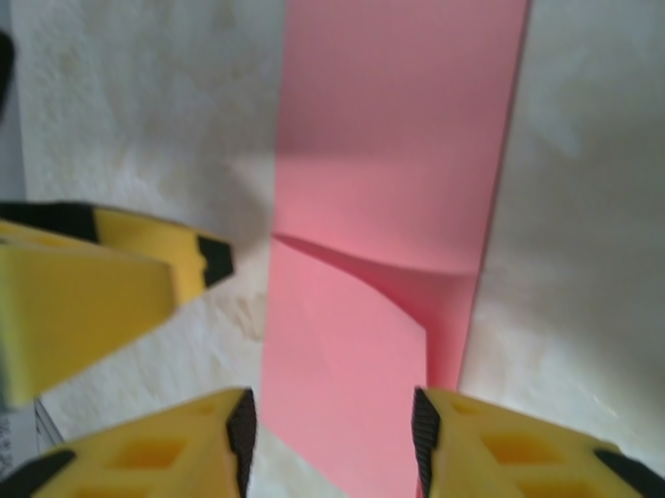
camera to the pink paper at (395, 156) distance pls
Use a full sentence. The pink paper at (395, 156) has a depth from the camera of 13.7 cm.
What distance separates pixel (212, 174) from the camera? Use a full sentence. From the viewpoint of this photo, pixel (212, 174) is 21.6 cm away.
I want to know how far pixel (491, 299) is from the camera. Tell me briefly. The z-distance from the camera to pixel (491, 299) is 11.9 cm.
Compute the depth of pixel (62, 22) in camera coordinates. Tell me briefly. Along the camera's viewing axis, pixel (62, 22) is 36.4 cm out.
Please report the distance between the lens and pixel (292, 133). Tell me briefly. The depth at pixel (292, 133) is 17.0 cm.
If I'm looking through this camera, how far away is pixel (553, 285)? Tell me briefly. Along the camera's viewing axis, pixel (553, 285) is 10.7 cm out.
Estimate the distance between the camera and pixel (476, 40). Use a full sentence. From the viewpoint of this photo, pixel (476, 40) is 11.5 cm away.
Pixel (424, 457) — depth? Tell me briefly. Pixel (424, 457) lies at roughly 8.7 cm from the camera.
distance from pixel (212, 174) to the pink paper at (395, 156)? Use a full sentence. The segment joining pixel (212, 174) and the pink paper at (395, 156) has a length of 11.6 cm.
